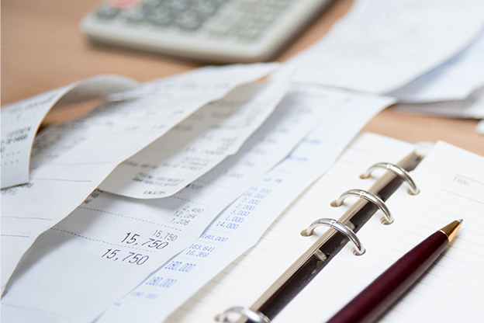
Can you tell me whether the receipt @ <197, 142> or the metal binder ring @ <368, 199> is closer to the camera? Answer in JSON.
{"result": "metal binder ring"}

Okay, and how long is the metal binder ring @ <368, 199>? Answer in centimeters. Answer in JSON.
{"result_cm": 2.1}

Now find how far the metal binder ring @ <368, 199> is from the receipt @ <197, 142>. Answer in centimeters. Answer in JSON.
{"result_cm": 8.9}

